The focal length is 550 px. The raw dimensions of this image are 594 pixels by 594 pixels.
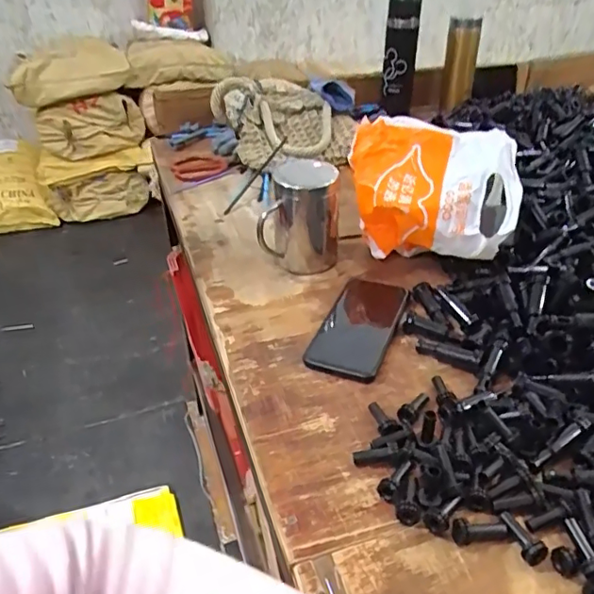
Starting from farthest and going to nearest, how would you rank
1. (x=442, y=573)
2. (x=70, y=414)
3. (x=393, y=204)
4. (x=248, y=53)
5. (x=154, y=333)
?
1. (x=248, y=53)
2. (x=154, y=333)
3. (x=70, y=414)
4. (x=393, y=204)
5. (x=442, y=573)

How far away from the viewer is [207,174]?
3.087ft

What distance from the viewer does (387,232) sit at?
2.208 feet

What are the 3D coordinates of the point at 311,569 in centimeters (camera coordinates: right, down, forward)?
(1.0, 19.1, 38.7)

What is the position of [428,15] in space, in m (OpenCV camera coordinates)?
(0.622, -1.331, 2.610)

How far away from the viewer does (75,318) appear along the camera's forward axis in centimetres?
180.4

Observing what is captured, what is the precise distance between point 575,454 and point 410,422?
0.447ft

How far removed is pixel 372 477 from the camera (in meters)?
0.44

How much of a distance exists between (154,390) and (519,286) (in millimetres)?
1154

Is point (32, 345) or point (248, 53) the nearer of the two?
point (32, 345)

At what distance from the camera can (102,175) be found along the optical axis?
7.206 feet

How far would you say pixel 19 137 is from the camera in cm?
231.1

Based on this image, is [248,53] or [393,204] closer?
[393,204]

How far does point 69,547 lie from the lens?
0.30 metres

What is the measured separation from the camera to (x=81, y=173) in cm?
217.8

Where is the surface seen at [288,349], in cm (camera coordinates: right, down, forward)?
(-0.9, 5.4, 57.1)

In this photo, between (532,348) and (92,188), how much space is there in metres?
2.04

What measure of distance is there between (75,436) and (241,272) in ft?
3.11

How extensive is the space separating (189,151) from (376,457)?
28.21 inches

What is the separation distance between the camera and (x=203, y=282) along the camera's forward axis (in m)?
0.67

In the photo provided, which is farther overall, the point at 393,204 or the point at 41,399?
the point at 41,399

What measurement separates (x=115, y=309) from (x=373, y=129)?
4.540 ft

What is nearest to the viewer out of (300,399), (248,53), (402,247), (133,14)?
(300,399)
